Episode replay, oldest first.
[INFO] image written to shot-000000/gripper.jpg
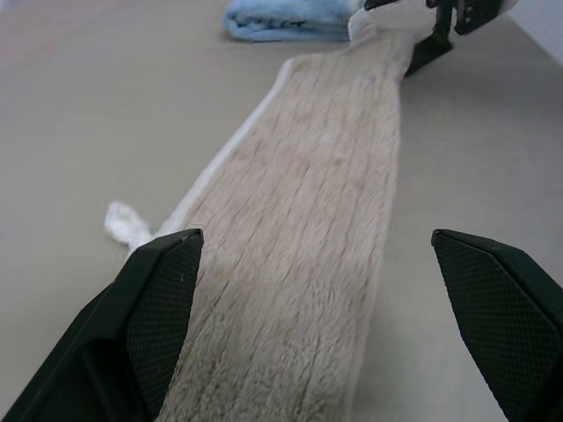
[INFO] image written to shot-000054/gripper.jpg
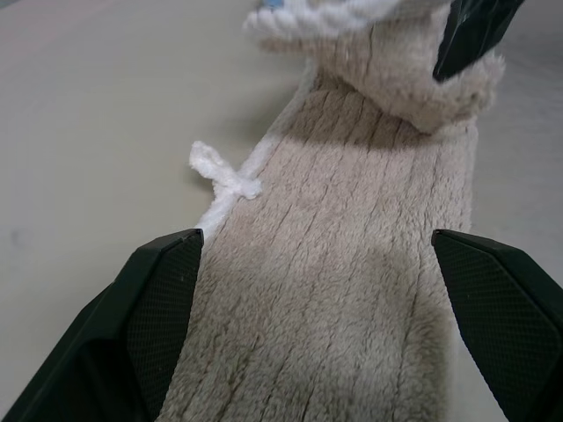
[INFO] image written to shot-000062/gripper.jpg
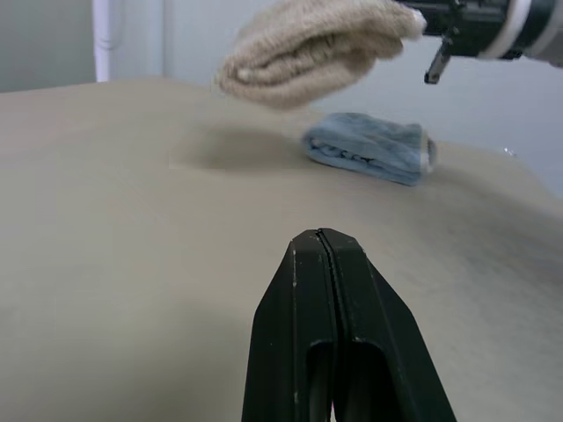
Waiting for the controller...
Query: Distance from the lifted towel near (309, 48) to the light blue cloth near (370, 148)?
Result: approx. 17.7cm
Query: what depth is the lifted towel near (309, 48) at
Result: approx. 25.8cm
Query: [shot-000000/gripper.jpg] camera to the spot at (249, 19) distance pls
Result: approx. 38.8cm
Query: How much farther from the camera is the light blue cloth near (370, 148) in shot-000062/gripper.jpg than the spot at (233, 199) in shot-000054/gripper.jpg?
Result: 24.8cm
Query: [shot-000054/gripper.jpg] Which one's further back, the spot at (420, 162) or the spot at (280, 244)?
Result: the spot at (420, 162)
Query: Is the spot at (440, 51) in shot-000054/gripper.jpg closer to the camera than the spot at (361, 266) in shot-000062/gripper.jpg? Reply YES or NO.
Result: NO
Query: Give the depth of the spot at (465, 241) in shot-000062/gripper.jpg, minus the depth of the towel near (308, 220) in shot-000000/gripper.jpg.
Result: 11.6cm
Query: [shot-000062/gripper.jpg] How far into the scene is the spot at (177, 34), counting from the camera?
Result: approx. 90.4cm
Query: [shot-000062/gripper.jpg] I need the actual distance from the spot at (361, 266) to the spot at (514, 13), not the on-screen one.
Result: approx. 27.1cm
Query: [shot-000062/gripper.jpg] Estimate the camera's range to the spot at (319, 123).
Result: approx. 44.4cm
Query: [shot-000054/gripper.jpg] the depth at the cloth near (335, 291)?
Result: approx. 12.2cm
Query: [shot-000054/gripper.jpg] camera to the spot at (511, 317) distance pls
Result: approx. 6.8cm
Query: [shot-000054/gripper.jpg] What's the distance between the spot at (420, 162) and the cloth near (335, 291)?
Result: approx. 8.4cm
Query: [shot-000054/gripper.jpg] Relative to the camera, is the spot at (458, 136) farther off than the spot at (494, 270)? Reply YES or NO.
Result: YES
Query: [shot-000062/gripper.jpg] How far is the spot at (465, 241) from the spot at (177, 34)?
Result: approx. 89.3cm
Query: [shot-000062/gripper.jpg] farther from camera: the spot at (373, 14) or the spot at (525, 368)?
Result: the spot at (373, 14)
